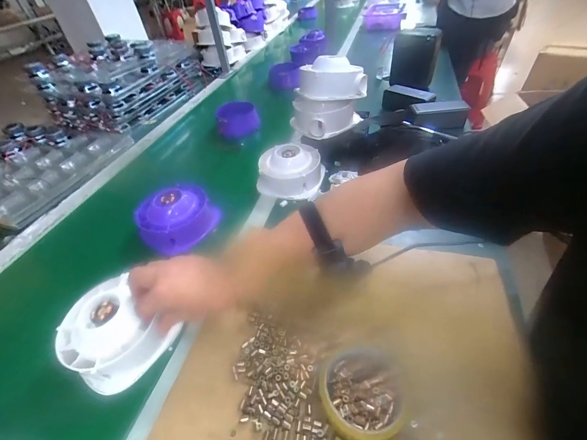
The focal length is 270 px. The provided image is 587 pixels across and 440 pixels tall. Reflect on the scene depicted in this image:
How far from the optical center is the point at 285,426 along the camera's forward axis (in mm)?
293

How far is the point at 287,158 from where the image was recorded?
1.821 ft

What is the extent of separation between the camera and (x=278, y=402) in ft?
1.010

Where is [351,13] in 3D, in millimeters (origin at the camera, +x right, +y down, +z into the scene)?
(425, -1494, 1987)

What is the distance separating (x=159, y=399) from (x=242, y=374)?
0.107 m

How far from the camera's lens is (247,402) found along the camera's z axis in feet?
1.019

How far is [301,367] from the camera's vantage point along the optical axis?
1.089ft

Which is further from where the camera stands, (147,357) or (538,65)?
(538,65)

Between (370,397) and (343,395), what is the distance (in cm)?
3.0

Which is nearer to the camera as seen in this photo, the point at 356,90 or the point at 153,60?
the point at 356,90

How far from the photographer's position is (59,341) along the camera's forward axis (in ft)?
1.169

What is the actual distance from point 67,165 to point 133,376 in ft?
1.975

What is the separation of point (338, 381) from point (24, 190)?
77.8 cm

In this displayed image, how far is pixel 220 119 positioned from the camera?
0.769 meters

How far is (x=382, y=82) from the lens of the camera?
0.950 metres

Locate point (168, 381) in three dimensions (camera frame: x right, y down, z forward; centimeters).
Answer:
(-15.8, 20.5, 34.8)

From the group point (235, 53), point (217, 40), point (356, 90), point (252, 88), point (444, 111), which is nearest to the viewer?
point (356, 90)

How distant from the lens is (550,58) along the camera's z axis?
1726mm

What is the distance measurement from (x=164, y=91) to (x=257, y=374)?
40.06 inches

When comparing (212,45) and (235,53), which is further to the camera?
(235,53)

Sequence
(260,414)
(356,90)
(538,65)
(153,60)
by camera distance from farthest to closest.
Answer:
1. (538,65)
2. (153,60)
3. (356,90)
4. (260,414)

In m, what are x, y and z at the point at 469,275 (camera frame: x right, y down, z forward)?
(0.256, 0.080, 0.399)
